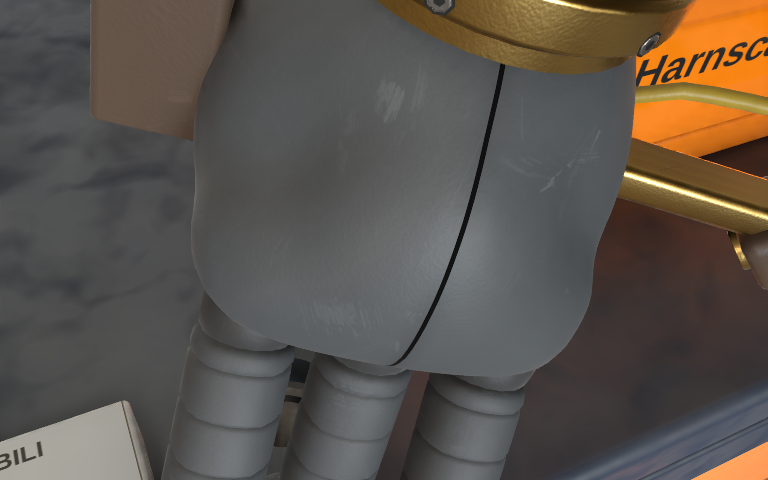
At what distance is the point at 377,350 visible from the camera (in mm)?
113

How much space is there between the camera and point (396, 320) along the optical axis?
4.19 inches

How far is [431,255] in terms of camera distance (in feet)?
0.328

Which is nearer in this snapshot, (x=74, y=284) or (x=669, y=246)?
(x=74, y=284)

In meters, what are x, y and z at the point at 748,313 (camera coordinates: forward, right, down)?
(0.310, 0.155, 0.031)

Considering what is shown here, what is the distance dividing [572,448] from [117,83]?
0.207m

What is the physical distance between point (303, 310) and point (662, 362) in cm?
22.2

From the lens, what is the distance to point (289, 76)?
10.6 centimetres

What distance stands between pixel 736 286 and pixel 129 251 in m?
0.262

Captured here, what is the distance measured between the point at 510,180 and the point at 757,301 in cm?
26.2

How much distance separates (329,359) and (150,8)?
6.6 centimetres

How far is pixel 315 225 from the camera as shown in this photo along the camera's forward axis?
0.340ft

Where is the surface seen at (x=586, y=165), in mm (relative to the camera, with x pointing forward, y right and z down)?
(111, 31, -11)

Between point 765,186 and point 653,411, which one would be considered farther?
point 653,411

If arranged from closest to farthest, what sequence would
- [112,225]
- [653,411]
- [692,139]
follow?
[653,411] → [112,225] → [692,139]

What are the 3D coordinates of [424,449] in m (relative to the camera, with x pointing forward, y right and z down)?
(0.140, 0.008, 0.040)

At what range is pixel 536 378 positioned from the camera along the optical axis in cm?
28.1

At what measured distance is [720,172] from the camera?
0.144 m

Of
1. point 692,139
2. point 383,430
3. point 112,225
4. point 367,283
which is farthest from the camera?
point 692,139

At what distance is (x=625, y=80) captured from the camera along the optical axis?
11.2 centimetres

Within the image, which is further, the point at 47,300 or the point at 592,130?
the point at 47,300

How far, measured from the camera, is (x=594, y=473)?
261 mm

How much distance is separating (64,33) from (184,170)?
13.3 centimetres
